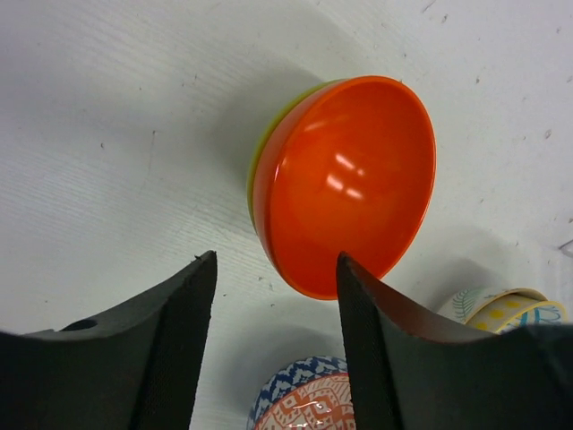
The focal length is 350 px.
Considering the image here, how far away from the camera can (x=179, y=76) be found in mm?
198

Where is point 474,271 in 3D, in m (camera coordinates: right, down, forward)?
(0.172, 0.051, 0.329)

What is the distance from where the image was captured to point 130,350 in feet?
0.227

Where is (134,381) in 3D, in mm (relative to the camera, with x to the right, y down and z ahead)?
(-32, 34, 71)

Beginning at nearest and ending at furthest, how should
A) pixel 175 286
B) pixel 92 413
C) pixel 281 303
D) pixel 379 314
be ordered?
pixel 92 413
pixel 379 314
pixel 175 286
pixel 281 303

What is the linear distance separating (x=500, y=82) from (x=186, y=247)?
26.8cm

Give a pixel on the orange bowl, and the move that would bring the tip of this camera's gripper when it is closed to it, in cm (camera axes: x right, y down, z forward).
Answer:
(345,184), offset (4.2, -4.6, 7.2)

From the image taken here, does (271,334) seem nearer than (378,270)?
No

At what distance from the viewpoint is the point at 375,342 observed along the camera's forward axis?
3.23 inches

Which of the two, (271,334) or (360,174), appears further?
(271,334)

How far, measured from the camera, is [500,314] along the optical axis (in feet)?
0.843

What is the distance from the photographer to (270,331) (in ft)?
0.903

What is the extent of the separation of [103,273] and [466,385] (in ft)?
0.737

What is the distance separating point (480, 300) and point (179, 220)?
0.767ft

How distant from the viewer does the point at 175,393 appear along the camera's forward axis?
0.095 meters

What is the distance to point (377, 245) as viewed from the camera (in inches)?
8.35

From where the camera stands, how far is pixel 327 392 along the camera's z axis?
0.244 metres
